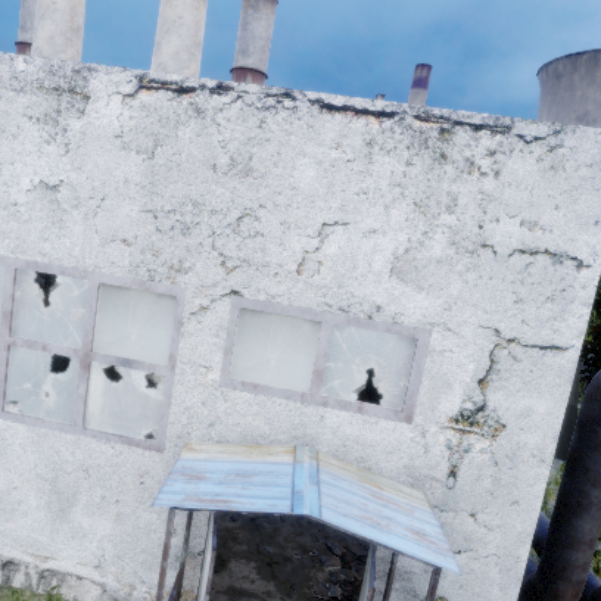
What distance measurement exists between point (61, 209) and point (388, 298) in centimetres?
469

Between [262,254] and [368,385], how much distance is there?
13903 mm

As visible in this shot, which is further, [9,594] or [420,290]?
[9,594]

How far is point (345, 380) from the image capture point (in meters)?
14.2

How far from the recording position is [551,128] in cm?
610

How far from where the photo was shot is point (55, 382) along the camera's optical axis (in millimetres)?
13698

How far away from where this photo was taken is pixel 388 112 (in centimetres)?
606

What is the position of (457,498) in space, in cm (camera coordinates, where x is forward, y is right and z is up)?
(687, 210, -269)

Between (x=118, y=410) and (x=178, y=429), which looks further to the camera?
(x=118, y=410)

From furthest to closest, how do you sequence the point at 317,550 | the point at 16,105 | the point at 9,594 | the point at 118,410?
the point at 118,410
the point at 317,550
the point at 9,594
the point at 16,105

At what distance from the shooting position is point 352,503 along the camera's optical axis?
227 inches

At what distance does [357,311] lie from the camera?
647 centimetres

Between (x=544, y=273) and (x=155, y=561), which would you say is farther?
(x=155, y=561)

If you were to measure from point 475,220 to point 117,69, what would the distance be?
511cm

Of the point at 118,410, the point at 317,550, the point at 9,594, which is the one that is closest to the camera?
the point at 9,594

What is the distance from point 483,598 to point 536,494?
1696 mm

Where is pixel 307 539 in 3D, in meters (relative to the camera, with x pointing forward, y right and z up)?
(9.82, 0.08, -4.81)

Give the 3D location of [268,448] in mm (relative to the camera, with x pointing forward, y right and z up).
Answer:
(6609, -466, -2035)

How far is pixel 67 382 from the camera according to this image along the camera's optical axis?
14503 mm

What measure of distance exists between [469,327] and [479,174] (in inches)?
77.6

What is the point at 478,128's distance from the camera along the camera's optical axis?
6097 millimetres

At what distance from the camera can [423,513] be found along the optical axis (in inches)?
244

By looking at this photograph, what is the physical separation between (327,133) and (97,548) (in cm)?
696
